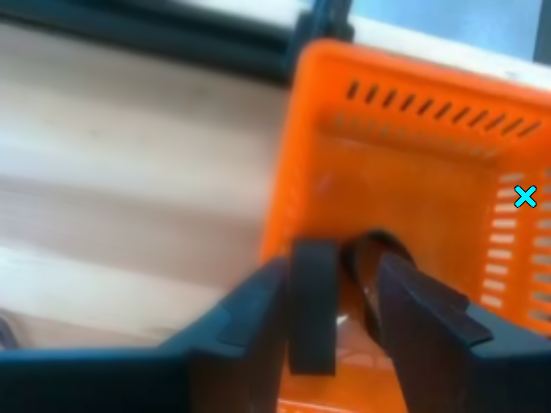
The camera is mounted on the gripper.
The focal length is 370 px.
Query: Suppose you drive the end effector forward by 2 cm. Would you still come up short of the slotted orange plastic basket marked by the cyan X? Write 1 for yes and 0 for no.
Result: 1
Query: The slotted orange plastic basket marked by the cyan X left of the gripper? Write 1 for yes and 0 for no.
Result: 0
